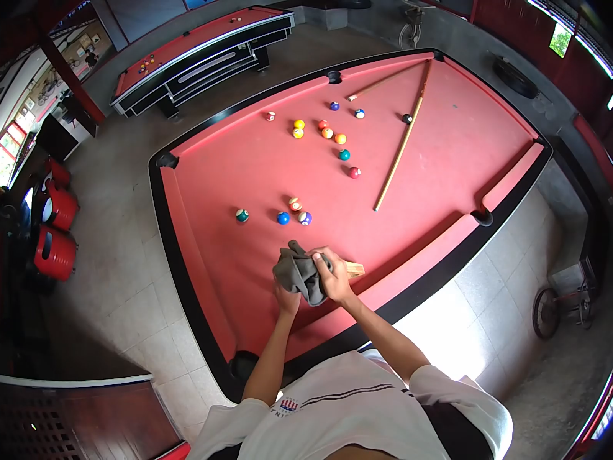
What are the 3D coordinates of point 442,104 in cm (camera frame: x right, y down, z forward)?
(73.6, -67.7, 98.3)

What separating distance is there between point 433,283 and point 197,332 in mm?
774

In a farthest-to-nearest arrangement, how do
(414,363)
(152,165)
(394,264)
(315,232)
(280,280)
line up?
(152,165) → (315,232) → (394,264) → (280,280) → (414,363)

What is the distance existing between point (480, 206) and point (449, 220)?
17.9 centimetres

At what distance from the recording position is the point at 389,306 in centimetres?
65.1

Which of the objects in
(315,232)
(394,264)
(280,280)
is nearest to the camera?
(280,280)

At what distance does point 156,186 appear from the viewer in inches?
35.42

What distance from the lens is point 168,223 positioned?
0.82 metres

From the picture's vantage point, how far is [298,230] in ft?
2.61

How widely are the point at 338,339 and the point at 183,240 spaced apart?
662mm

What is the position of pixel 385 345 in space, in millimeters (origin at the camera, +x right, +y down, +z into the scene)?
(165, 237, 425)

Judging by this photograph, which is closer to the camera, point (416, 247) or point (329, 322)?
point (329, 322)

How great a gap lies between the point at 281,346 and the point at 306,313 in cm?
15.9

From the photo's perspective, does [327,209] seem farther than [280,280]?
Yes

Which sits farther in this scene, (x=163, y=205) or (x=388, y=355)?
(x=163, y=205)

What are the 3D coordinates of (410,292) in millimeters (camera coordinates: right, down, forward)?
(323, 190, 659)

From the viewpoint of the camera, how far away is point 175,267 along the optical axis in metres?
0.74

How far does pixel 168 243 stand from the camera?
781 millimetres

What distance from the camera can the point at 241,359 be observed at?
2.392ft

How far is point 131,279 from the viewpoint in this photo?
1.58m

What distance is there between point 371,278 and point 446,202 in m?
0.42

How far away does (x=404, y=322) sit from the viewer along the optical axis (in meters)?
1.31

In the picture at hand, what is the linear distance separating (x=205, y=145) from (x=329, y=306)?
867 mm
